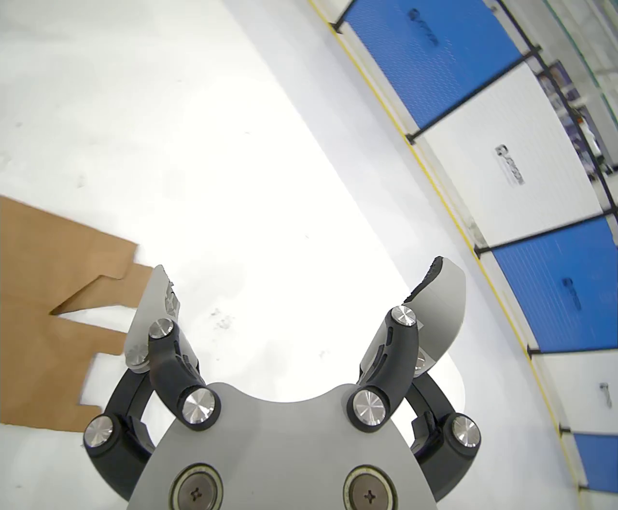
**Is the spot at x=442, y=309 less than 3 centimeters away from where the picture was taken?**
No

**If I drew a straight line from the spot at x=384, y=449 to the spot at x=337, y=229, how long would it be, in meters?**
~0.331 meters

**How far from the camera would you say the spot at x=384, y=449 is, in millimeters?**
~52 millimeters

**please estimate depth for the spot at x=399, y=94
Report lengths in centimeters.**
~234.1 centimeters

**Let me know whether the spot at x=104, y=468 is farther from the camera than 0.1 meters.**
No

